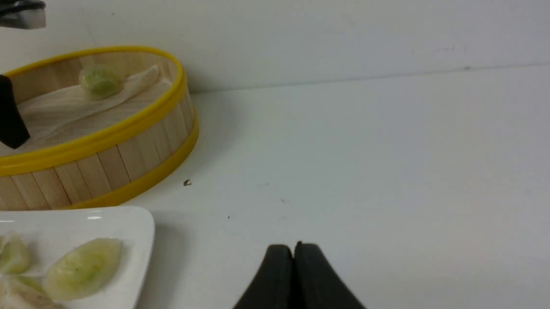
From the lens, the surface at 342,67 is about 22.1 inches away.
Seen from the camera, the surface at 511,33 lies further off than the surface at 213,256 by about 7.1 inches.
The camera sees the surface at 227,81 at a depth of 23.2 inches.
Measured from the camera, the closer of the surface at 31,69 and the surface at 325,275 is the surface at 325,275.
